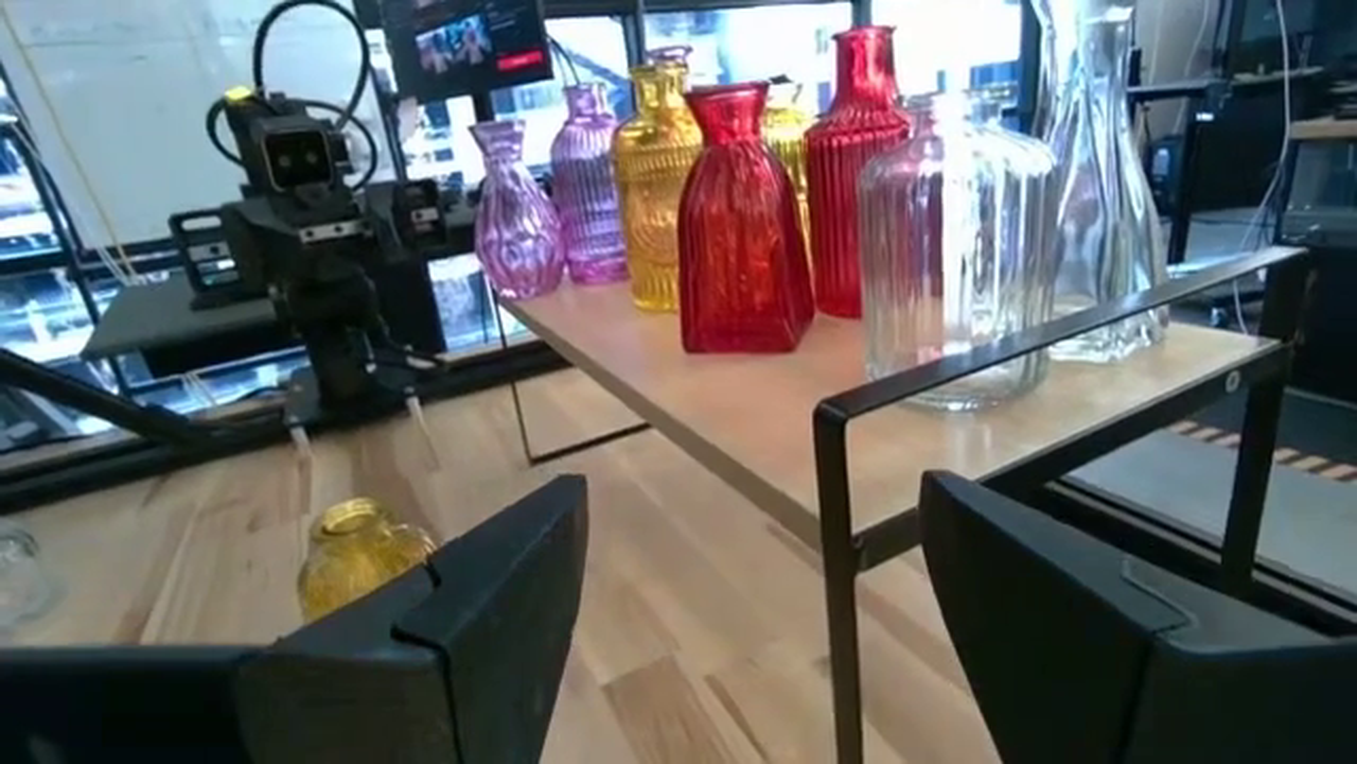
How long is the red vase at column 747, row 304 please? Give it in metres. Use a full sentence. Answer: The longest measurement of the red vase at column 747, row 304 is around 0.109m.
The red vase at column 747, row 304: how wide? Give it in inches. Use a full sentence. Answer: Edge to edge, the red vase at column 747, row 304 spans 2.0in.
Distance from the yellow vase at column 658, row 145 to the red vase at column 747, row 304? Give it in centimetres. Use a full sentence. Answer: The Euclidean distance from the red vase at column 747, row 304 to the yellow vase at column 658, row 145 measures 11.6cm.
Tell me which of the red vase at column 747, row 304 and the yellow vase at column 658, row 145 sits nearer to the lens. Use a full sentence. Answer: In the depth comparison of the red vase at column 747, row 304 and the yellow vase at column 658, row 145, the closer one is the red vase.
